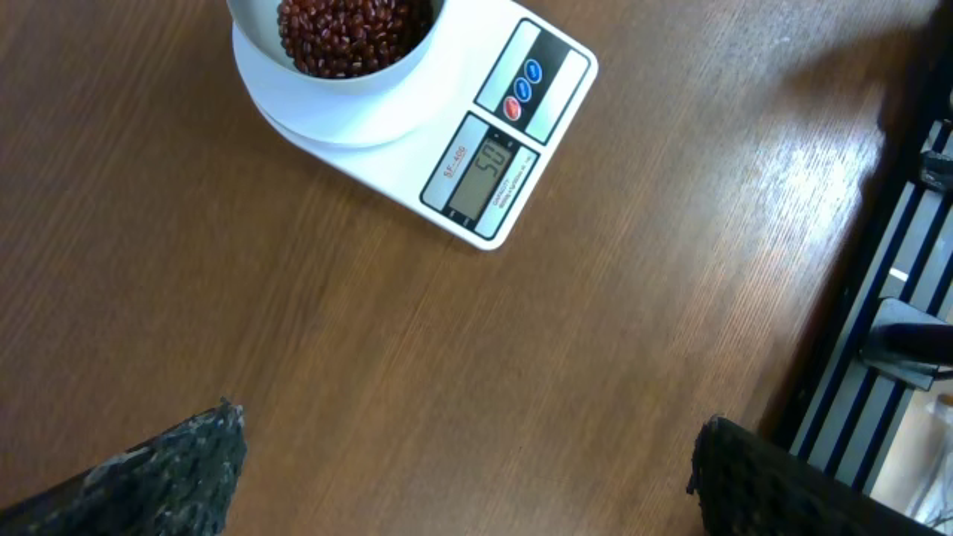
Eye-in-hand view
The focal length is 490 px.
Is the scale at (448,140) positioned to the left or right of the gripper in this frame? Reply in plain English.
Answer: Hmm, left.
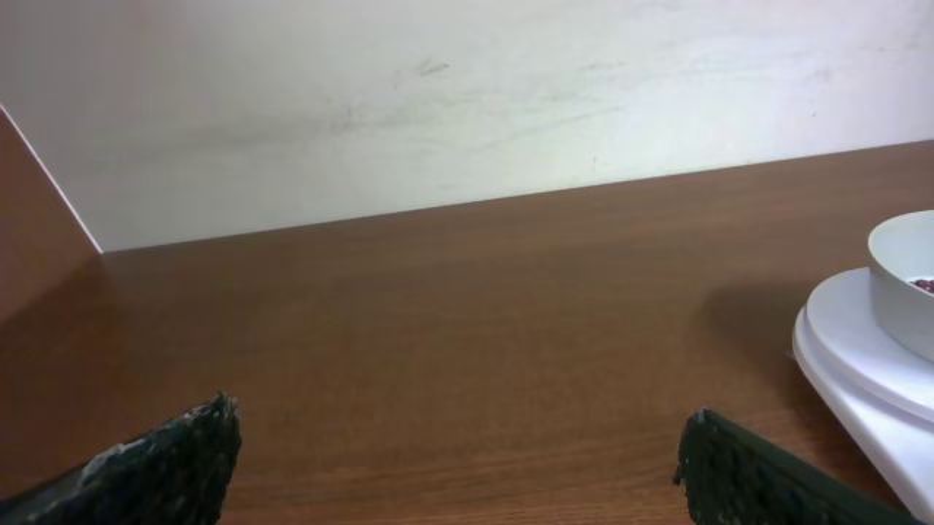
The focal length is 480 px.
Is the bowl at (902,235) positioned to the left or right of the gripper in this frame? Reply in plain English.
Answer: Hmm, right.
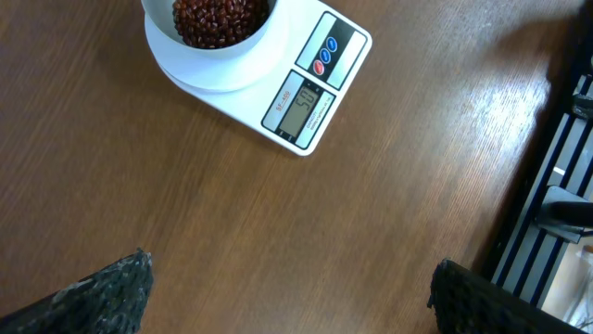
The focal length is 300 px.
Is the scale at (279,86) positioned to the left or right of the gripper in this frame? Reply in plain English.
Answer: Hmm, left.
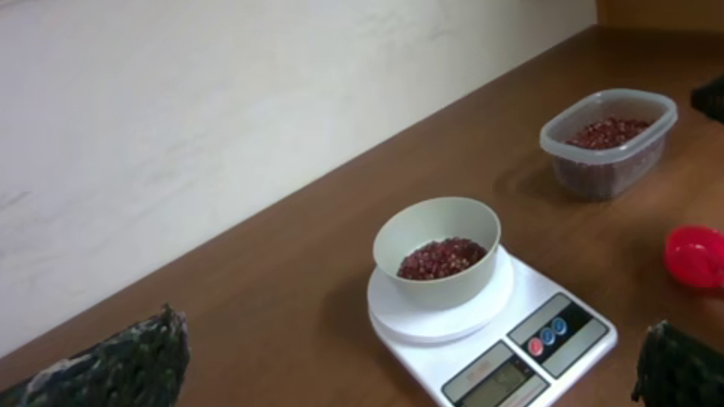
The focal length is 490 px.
Is the scoop at (705,258) positioned to the left or right of the gripper in this frame? Reply in plain English.
Answer: Hmm, right.
